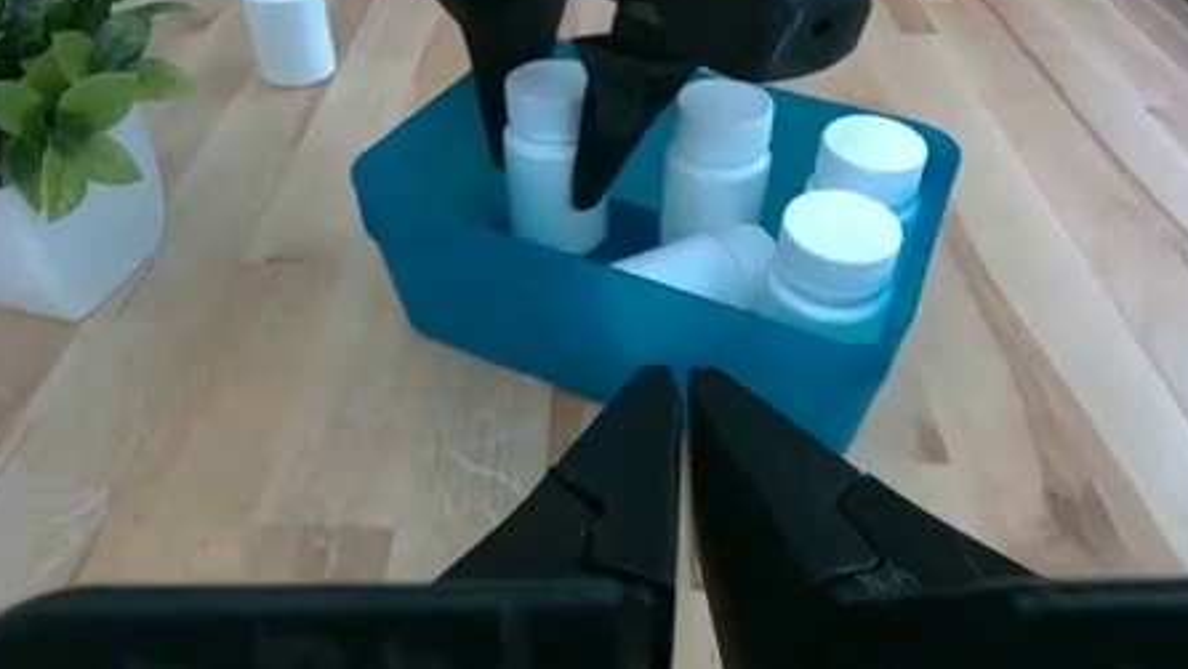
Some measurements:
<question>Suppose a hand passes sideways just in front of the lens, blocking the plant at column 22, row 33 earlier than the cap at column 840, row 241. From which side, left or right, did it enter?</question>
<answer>Left.</answer>
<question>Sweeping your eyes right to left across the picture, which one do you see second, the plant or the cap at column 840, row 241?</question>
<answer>The plant.</answer>
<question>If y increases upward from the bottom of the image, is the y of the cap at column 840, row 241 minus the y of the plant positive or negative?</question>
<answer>Negative.</answer>
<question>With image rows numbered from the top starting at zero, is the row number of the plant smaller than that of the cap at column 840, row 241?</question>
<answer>Yes.</answer>
